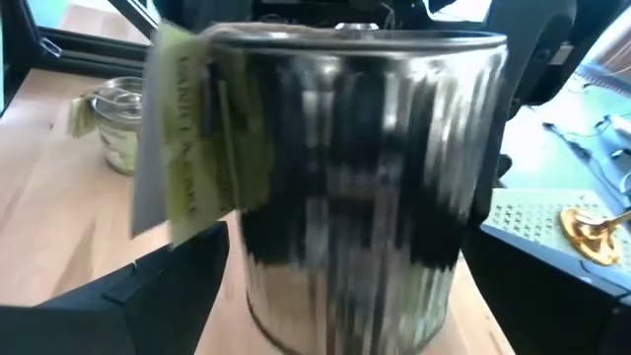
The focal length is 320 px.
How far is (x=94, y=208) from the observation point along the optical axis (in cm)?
34.6

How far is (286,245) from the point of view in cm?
8.0

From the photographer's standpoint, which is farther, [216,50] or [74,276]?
[74,276]

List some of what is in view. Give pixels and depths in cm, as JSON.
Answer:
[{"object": "jar wall", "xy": [355, 168], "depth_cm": 6.7}, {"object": "paper tag", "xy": [187, 138], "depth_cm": 7.3}]

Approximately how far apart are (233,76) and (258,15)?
84mm

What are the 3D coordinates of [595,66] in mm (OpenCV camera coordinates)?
(3477, -1411, 4042)

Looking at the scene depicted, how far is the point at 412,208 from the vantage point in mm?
74

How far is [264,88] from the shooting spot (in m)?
0.064

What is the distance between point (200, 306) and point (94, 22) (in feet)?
2.006

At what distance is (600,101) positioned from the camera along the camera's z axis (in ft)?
10.962

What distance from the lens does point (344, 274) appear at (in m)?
0.080

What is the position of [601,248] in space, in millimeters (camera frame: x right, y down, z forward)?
(288, 74, 326)

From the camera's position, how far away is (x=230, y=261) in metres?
0.359

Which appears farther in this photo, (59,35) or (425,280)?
(59,35)

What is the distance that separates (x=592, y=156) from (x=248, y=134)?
344.1 centimetres

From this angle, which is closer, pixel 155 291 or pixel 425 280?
pixel 155 291

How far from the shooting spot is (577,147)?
8.794 ft
